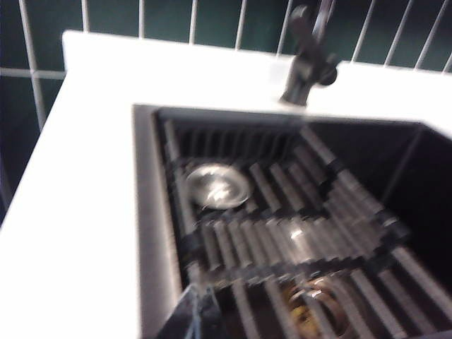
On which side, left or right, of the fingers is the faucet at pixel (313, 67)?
Right

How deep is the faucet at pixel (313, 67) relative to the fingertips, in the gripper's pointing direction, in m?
0.385 m

